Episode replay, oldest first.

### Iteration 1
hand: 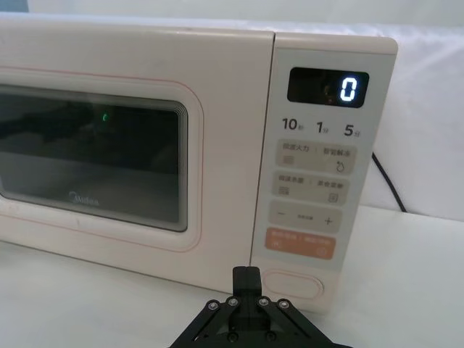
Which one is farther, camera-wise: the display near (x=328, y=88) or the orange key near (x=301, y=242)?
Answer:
the orange key

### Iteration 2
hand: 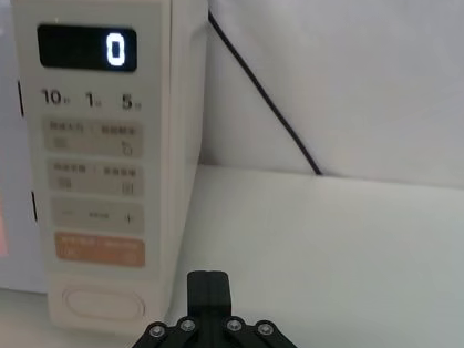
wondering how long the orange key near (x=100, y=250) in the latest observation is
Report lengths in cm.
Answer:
5.8 centimetres
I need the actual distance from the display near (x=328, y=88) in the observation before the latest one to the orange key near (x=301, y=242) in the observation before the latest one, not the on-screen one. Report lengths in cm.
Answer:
12.8 centimetres
